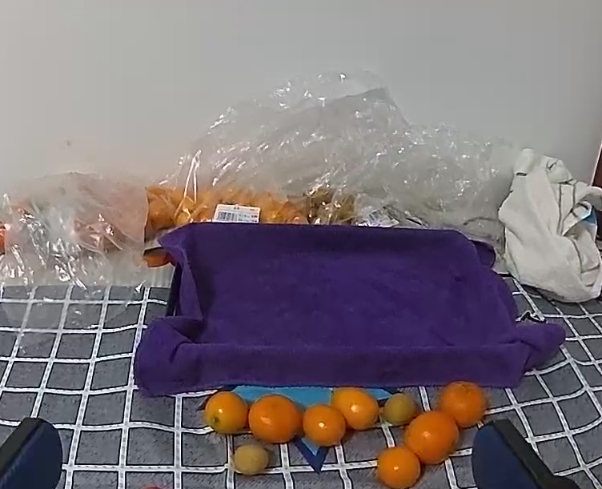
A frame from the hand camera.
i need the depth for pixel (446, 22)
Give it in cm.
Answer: approximately 62 centimeters
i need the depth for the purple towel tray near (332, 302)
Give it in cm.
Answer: approximately 51 centimeters
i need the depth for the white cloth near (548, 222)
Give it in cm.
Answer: approximately 54 centimeters
